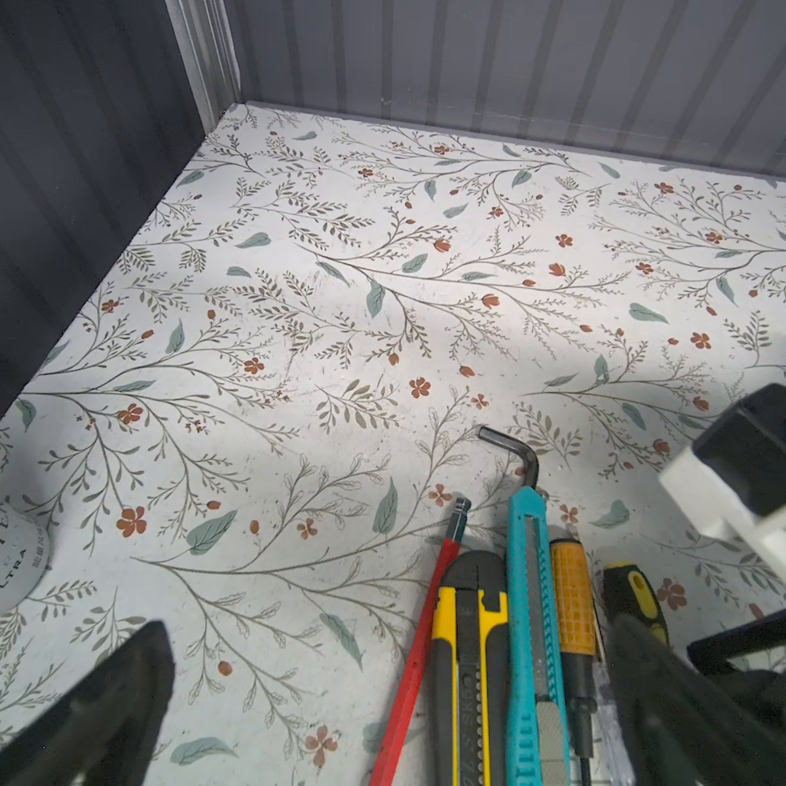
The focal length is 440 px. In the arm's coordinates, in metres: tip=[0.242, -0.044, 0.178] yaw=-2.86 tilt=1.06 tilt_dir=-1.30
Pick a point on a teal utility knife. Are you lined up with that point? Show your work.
Teal utility knife: pixel (538, 738)
Spot straight below the gripper: (378, 689)
Gap right in the picture ≈ 0.077 m
Gap up in the picture ≈ -0.020 m
Picture right, in the arm's axes = (cos(yaw), sin(yaw)) = (cos(-2.86), sin(-2.86)) = (-0.961, -0.278)
Picture up, in the arm's axes = (-sin(yaw), cos(yaw)) = (0.278, -0.961)
Move = gap right * picture right + gap up * picture up = 0.077 * (-0.961, -0.278) + (-0.020) * (0.278, -0.961) = (-0.080, -0.002) m
Goal = tip + move = (0.242, -0.044) + (-0.080, -0.002) = (0.162, -0.046) m
Distance to move = sqrt((-0.080)^2 + (-0.002)^2) = 0.080 m
Lined up (within 0.02 m)? 0.080 >= 0.02, so no
